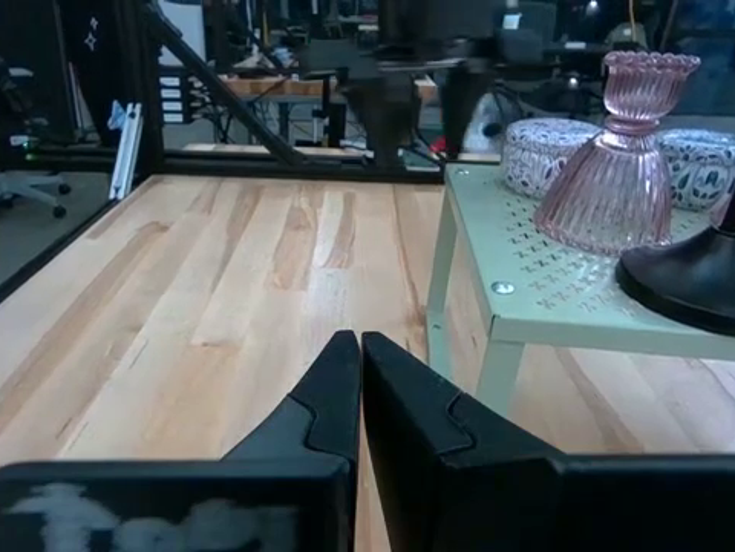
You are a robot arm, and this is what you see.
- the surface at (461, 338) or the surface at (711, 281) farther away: the surface at (461, 338)
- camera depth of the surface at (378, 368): 8.7 centimetres
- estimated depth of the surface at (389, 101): 36.9 centimetres
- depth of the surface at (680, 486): 3.7 centimetres
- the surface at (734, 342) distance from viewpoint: 19.9 centimetres
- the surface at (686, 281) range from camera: 21.0 centimetres
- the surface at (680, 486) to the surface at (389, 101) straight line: 36.1 centimetres
